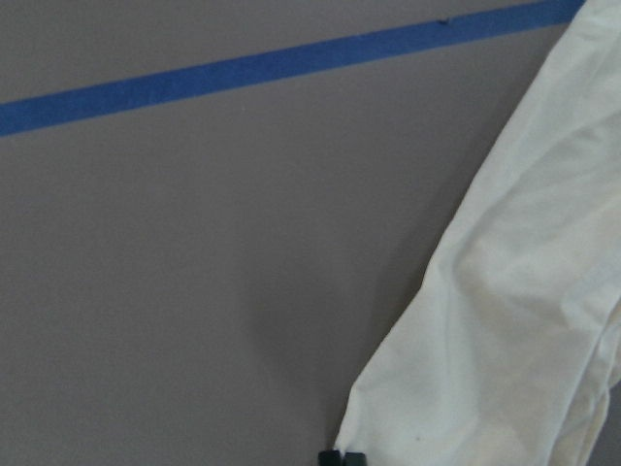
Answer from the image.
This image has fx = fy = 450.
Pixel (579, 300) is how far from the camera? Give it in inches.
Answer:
6.1 in
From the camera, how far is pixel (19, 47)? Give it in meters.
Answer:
0.140 m
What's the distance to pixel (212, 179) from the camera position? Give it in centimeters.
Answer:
15.0 cm
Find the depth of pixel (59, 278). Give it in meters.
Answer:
0.142 m
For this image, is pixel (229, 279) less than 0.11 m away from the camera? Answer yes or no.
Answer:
no
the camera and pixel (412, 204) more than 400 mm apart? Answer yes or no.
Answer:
no
